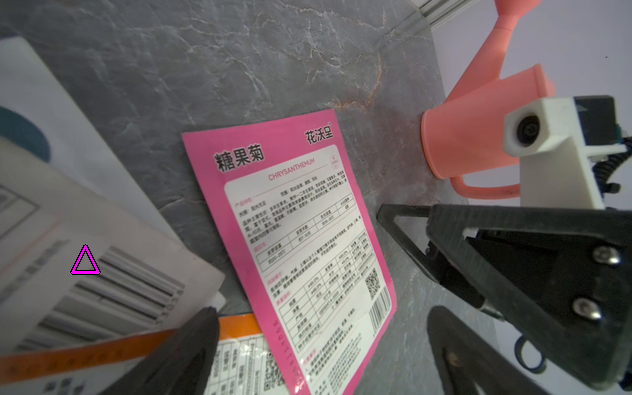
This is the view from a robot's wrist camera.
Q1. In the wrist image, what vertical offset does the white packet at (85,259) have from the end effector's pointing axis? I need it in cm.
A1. up: 3.6 cm

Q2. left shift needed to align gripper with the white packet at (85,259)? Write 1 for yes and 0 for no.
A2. 1

